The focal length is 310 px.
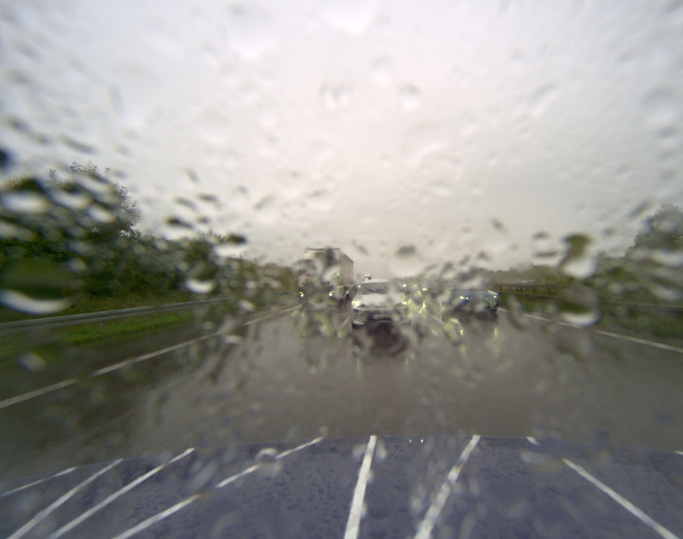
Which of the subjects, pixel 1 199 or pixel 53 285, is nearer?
pixel 1 199

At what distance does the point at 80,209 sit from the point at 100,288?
3908mm

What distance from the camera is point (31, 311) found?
12432 millimetres

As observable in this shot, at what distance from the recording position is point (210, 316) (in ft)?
54.8

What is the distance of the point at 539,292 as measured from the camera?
13651 mm

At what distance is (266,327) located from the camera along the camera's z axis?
463 inches

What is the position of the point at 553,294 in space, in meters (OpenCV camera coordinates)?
(8.72, 1.03, 11.58)

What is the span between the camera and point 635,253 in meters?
42.9

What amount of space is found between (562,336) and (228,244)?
87.2 feet

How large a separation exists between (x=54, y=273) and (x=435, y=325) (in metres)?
15.8

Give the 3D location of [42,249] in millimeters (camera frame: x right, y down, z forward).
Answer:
(-11070, -695, 12826)

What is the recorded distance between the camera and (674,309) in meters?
7.05

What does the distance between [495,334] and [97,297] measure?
1767cm

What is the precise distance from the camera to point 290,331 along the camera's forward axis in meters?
10.5

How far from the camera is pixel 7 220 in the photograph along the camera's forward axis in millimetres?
11302

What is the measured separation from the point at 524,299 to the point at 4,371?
704 inches

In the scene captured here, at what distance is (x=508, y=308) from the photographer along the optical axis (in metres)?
14.7

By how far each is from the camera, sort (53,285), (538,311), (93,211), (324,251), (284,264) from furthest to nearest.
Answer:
(284,264) → (324,251) → (93,211) → (53,285) → (538,311)

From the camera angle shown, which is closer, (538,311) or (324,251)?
(538,311)

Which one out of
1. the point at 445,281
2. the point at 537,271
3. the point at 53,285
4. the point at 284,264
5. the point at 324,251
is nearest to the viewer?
the point at 53,285

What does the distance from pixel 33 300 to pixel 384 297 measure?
13579 mm

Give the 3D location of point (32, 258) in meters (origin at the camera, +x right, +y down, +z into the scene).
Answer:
(-10.80, -0.32, 12.15)
